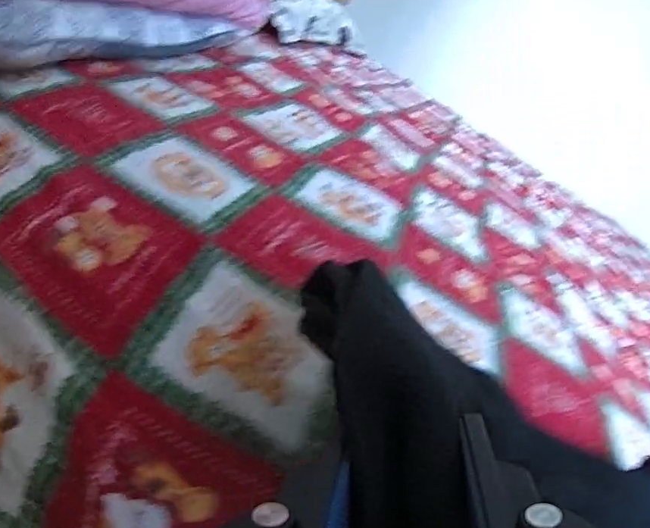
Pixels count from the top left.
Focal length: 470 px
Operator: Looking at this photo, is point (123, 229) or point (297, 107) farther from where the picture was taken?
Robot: Point (297, 107)
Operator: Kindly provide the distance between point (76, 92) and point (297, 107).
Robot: 29.4 cm
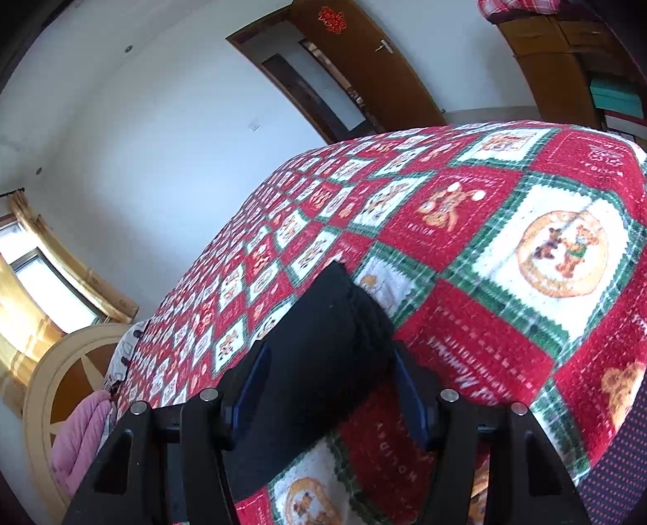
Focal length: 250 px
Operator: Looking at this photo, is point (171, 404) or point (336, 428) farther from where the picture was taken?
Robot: Point (171, 404)
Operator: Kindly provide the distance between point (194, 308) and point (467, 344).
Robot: 80.8 cm
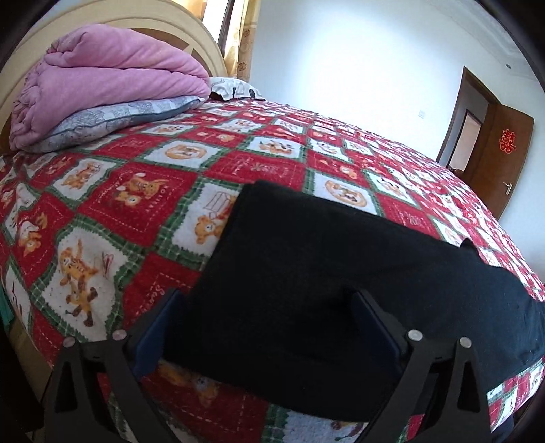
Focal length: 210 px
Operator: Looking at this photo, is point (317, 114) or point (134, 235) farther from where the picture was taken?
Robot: Point (317, 114)
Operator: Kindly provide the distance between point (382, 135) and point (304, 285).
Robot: 250.8 cm
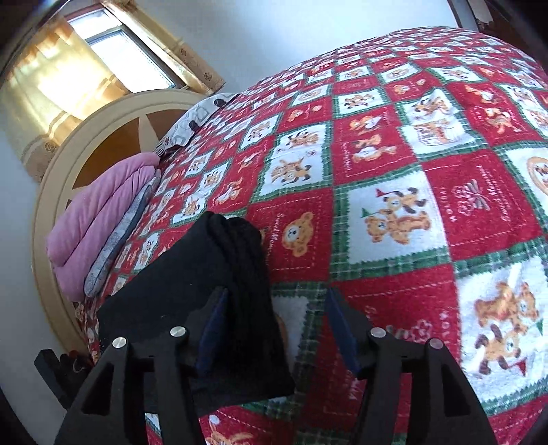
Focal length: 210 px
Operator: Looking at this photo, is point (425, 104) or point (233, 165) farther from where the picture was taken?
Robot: Point (233, 165)
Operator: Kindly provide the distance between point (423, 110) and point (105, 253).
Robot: 76.9 cm
